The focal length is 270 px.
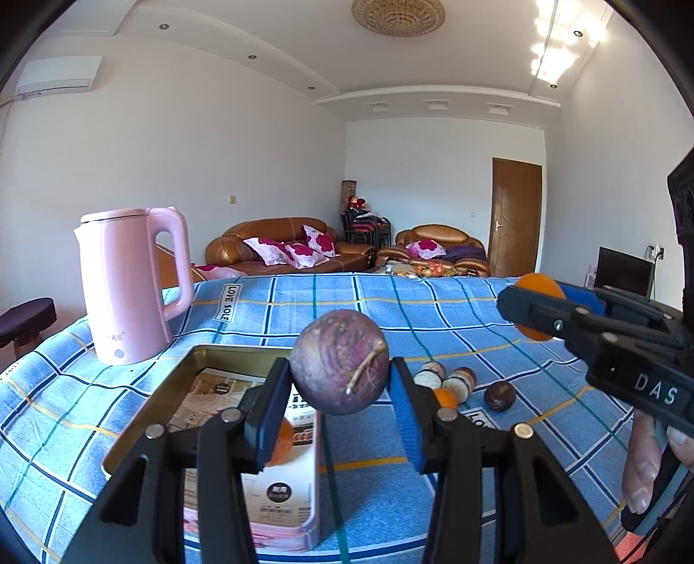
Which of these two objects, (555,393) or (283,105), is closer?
(555,393)

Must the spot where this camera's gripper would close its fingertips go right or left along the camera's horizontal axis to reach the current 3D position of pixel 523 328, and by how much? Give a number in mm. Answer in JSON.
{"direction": "right", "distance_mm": 99}

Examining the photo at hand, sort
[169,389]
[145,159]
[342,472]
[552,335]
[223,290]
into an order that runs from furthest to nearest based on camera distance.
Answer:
[145,159]
[223,290]
[169,389]
[342,472]
[552,335]

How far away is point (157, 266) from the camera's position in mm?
327

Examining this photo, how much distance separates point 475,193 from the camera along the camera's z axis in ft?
12.02

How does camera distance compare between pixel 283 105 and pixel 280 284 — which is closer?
pixel 280 284

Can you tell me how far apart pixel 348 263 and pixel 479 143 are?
3.10 m

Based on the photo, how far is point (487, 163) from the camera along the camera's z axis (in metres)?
3.43

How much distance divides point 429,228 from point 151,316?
400.8 centimetres

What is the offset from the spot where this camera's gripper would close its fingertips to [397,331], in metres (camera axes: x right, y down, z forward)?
(0.091, 0.019, 0.278)

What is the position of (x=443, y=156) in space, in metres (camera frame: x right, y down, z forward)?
(1.731, -2.332, 3.720)

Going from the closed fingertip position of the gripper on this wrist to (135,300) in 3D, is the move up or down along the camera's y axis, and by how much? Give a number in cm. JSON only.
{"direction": "up", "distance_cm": 2.9}

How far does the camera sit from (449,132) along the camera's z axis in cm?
355.7

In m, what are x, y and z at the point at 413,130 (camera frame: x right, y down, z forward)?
(1.283, -2.875, 3.804)

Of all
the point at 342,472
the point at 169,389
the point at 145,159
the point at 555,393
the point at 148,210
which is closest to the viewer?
the point at 342,472

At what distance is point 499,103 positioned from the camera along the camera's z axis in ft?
8.20

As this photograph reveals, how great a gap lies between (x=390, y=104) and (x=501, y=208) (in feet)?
8.03

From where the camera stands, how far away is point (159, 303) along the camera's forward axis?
0.34m

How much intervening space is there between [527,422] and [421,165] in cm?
454.3

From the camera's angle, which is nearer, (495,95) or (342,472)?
(342,472)

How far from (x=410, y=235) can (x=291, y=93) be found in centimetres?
279.4

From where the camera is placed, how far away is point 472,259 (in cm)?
322.5

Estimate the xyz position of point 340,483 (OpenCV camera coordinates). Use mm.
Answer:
(1, 144, 167)

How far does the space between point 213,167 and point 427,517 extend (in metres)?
2.91

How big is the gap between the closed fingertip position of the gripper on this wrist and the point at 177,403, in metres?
0.21

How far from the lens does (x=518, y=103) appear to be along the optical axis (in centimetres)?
231.4

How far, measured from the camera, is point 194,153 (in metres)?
2.01
